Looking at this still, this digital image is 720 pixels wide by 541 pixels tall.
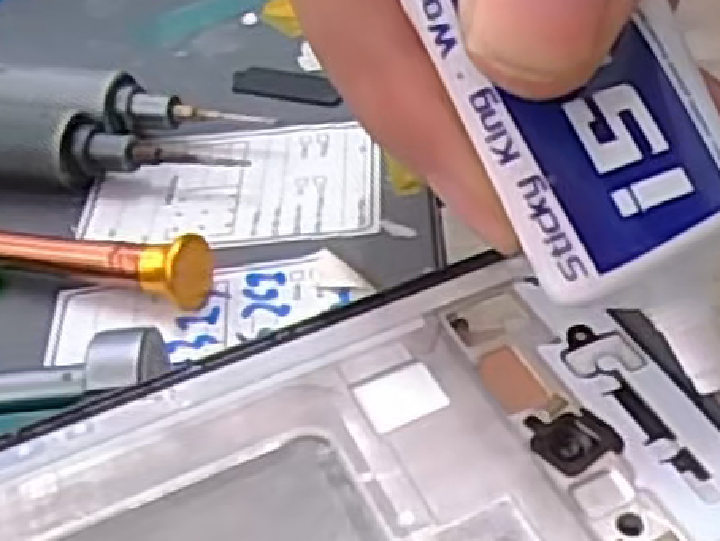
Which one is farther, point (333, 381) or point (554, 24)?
point (333, 381)

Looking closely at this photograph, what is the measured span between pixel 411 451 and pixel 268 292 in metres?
0.069

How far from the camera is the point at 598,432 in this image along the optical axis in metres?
0.148

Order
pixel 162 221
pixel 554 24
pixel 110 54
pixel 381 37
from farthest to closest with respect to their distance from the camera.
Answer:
pixel 110 54 → pixel 162 221 → pixel 381 37 → pixel 554 24

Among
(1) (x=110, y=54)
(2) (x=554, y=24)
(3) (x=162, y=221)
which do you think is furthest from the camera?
(1) (x=110, y=54)

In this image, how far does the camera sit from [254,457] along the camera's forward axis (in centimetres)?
15.2

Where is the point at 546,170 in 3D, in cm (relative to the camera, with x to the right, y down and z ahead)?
(2.2, -1.2, 13.1)

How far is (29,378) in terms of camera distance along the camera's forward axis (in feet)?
0.607

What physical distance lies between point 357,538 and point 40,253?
10.2 centimetres

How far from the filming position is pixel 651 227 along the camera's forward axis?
130mm

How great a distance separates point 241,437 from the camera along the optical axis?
0.508 feet

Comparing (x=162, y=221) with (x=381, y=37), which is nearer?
(x=381, y=37)

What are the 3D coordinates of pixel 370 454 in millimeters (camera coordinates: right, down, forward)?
(2, 24, 150)

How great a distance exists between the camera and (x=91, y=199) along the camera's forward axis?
23.9 centimetres

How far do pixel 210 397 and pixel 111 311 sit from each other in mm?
59

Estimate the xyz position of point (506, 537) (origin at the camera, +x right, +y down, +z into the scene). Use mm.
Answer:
(18, 32, 137)

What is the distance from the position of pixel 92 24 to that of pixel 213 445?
0.179 m

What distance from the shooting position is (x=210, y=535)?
145mm

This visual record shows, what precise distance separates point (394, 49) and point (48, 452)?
0.070 m

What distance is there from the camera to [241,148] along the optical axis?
0.244 m

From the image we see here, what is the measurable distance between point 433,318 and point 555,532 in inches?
1.66

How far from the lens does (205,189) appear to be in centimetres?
23.8
